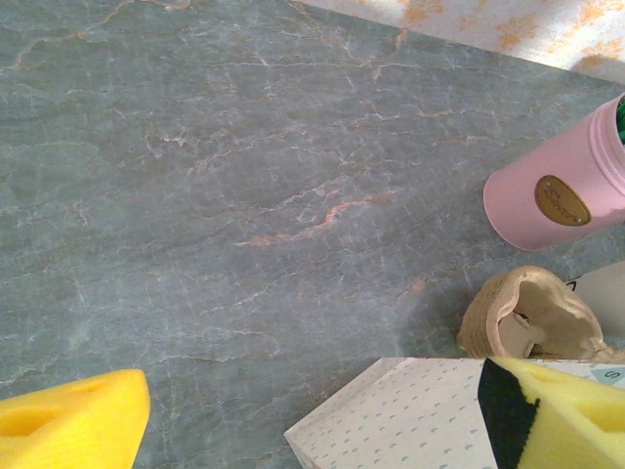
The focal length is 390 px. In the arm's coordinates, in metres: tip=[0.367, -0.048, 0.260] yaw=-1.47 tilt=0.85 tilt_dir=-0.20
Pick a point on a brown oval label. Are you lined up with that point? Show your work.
Brown oval label: at (559, 202)
Where the gripper would land, going straight down: (222, 375)
Gap right in the image ≈ 0.294 m
Gap up in the image ≈ 0.150 m
Image right, in the arm's axes = (cos(yaw), sin(yaw)) = (cos(-1.47), sin(-1.47)) = (0.101, -0.995)
Image up, in the arm's axes = (-sin(yaw), cos(yaw)) = (0.995, 0.101)
Move = gap right · image right + gap up · image up = 0.294 · (0.101, -0.995) + 0.150 · (0.995, 0.101) = (0.179, -0.277) m
Goal = tip + move = (0.367, -0.048) + (0.179, -0.277) = (0.546, -0.325) m
Length of the move = √(0.179² + (-0.277)²) = 0.330 m
Lined up (within 0.02 m)? 0.330 ≥ 0.02, so no
